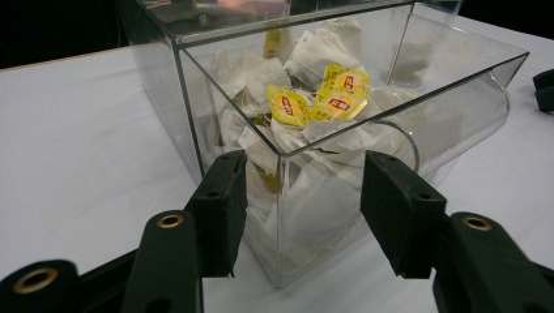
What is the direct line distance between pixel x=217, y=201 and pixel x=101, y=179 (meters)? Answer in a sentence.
The real-world distance between pixel x=217, y=201 and pixel x=101, y=179 is approximately 0.182 meters.
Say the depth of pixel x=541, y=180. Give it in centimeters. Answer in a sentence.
From where the picture was taken, pixel x=541, y=180 is about 22.0 centimeters away.
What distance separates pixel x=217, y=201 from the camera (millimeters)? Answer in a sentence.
The depth of pixel x=217, y=201 is 72 millimeters.
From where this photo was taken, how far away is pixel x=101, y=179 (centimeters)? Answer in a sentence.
In this image, the depth of pixel x=101, y=179 is roughly 21.2 centimeters.
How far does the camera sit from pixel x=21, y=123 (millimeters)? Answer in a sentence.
Pixel x=21, y=123 lies at roughly 259 millimeters from the camera.
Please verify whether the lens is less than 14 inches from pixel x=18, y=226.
yes
